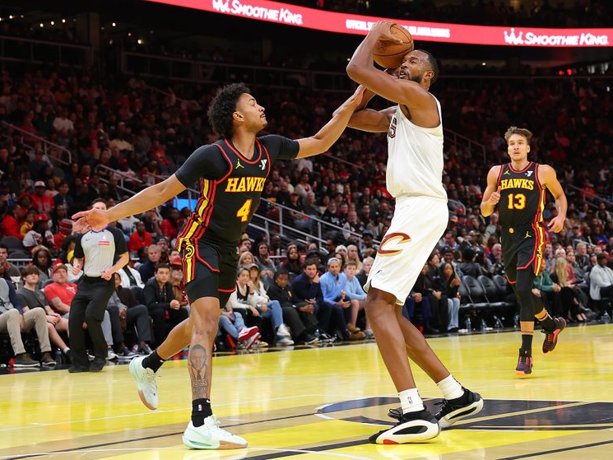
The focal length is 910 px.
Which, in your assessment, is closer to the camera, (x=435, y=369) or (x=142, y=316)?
(x=435, y=369)

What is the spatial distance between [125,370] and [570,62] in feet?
93.2

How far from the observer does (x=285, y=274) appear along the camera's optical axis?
1424 cm

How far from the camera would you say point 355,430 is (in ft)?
17.8

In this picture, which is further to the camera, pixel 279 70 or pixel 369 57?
pixel 279 70

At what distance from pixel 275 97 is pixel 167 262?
43.6 feet

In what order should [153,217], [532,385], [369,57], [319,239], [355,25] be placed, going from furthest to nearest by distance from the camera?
1. [355,25]
2. [319,239]
3. [153,217]
4. [532,385]
5. [369,57]

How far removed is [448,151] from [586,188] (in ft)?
14.8

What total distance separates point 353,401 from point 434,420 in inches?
71.8

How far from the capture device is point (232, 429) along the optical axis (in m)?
5.63

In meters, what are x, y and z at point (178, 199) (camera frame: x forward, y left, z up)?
(19.34, 2.71, 0.65)

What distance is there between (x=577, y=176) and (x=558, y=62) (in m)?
7.35

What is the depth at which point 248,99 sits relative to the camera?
5.73 metres

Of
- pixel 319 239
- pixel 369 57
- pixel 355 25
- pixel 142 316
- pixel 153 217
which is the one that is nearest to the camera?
pixel 369 57

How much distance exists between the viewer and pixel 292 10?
24.8 meters

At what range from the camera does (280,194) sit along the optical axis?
20.1m

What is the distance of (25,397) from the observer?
7893mm

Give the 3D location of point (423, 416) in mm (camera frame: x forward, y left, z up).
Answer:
(5055, -651, -1040)

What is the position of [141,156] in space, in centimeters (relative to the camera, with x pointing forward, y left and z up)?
(2008, 364, 162)

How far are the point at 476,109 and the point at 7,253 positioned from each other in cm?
2030

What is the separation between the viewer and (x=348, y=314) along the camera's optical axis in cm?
1511

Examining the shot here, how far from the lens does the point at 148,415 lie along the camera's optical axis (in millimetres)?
6503
